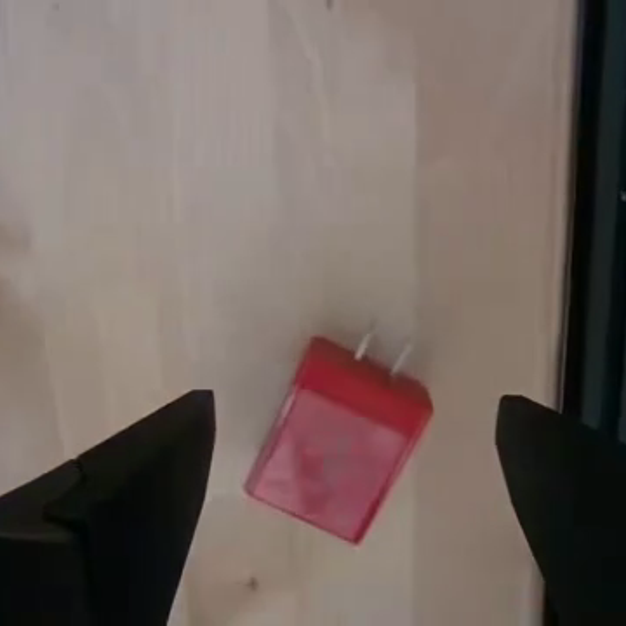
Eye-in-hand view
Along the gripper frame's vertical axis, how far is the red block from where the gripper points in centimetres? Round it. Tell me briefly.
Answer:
Target offset 5 centimetres down.
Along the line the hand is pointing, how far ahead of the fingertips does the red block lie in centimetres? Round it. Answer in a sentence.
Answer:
The red block is 6 centimetres ahead.
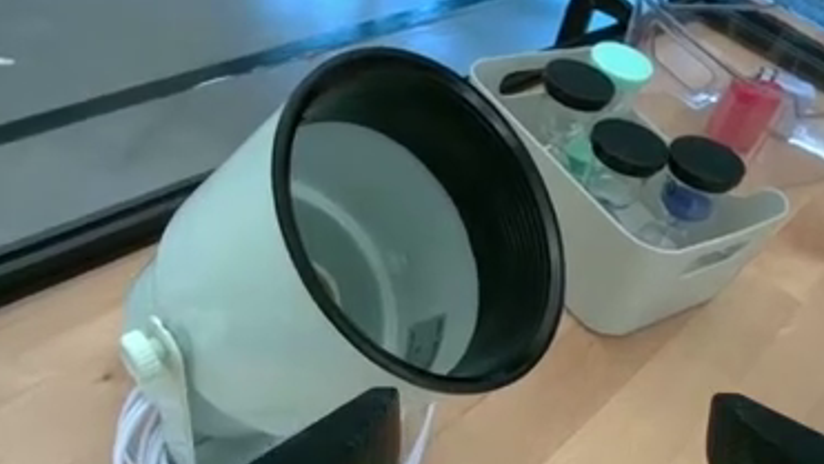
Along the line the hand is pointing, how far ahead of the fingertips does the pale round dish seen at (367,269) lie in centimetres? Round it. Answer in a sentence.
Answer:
The pale round dish seen at (367,269) is 19 centimetres ahead.
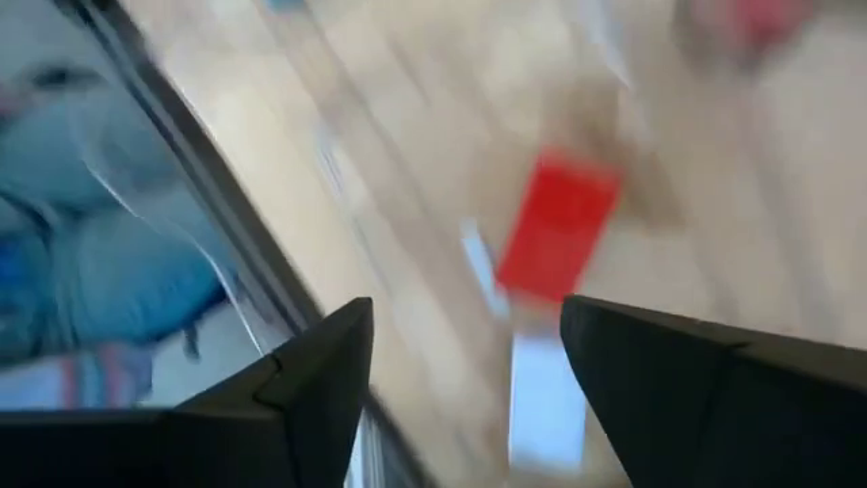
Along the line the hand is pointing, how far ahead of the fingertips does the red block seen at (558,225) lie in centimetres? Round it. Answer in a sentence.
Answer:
The red block seen at (558,225) is 8 centimetres ahead.
